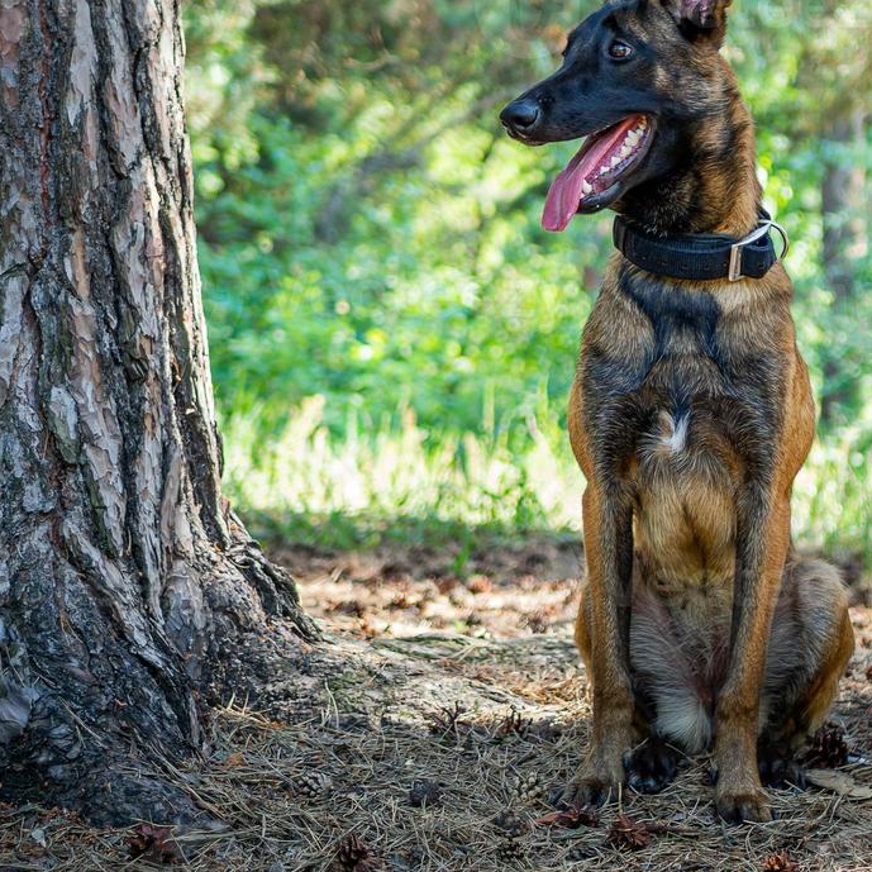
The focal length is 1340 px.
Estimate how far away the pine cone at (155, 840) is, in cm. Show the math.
Edge pixels: (127, 851), (181, 851)
Real size ≈ 11.9 cm
Size in the image = 181 - 127 = 54 px
Depth = focal length × real size / size in the image = 1340 × 11.9 / 54 = 295.3 cm
